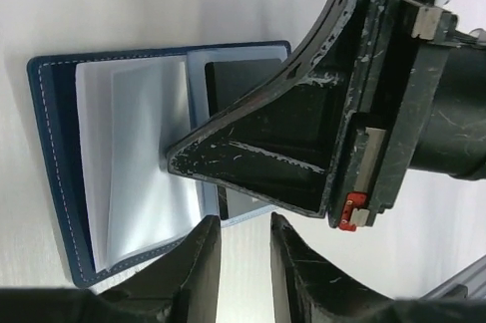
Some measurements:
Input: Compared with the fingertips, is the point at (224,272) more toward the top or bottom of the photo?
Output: The point at (224,272) is nearer the bottom of the photo than the fingertips.
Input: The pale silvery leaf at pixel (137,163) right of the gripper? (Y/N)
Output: N
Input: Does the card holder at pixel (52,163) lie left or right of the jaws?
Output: Left, I think.
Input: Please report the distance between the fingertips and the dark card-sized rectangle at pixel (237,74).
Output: It measures 10.3cm.
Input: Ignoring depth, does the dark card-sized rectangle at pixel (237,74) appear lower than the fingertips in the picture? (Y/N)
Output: N.
